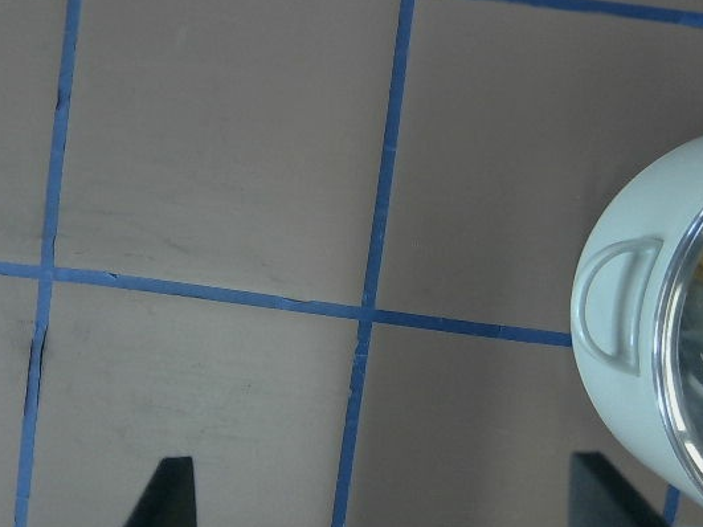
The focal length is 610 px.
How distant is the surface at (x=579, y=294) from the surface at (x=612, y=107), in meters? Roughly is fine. 0.18 m.
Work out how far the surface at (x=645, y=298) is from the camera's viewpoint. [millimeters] 325 mm.
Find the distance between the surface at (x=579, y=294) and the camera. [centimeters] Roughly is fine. 33 cm.
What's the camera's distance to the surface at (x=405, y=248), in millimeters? 449 mm.
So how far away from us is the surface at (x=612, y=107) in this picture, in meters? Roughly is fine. 0.44 m.
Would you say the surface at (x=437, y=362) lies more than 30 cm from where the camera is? Yes.
